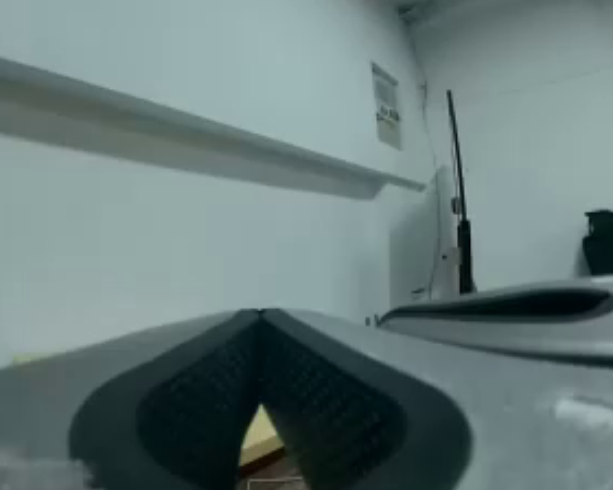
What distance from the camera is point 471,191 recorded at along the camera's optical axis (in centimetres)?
247.3

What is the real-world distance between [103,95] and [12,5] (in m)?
0.340

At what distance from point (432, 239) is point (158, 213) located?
219.0 centimetres

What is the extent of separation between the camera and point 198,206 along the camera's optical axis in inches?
44.02

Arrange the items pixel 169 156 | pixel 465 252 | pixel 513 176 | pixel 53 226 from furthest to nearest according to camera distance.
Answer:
pixel 513 176
pixel 465 252
pixel 169 156
pixel 53 226

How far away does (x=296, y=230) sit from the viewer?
1.545 metres

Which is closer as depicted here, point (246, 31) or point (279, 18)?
point (246, 31)

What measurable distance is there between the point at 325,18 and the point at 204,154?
3.483ft

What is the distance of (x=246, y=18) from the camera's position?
41.06 inches

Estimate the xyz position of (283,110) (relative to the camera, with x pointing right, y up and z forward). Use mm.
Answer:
(-81, 525, 1226)

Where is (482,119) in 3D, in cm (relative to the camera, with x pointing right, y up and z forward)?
(141.0, 89.2, 236.9)

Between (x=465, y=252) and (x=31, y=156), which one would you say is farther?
(x=465, y=252)

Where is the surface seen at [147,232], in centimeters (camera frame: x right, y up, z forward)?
(-49.0, 1.8, 97.2)

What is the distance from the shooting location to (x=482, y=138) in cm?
239.4

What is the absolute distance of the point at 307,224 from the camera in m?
1.607

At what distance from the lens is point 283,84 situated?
1.223 m

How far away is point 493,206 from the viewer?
239.9 centimetres

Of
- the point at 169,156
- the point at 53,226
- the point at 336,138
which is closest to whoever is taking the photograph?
the point at 53,226

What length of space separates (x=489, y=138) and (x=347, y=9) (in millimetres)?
1477

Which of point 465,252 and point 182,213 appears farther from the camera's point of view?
point 465,252

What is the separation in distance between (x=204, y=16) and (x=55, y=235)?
2.811 feet

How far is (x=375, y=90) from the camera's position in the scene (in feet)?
6.194

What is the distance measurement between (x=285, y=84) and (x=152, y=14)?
24.58 inches
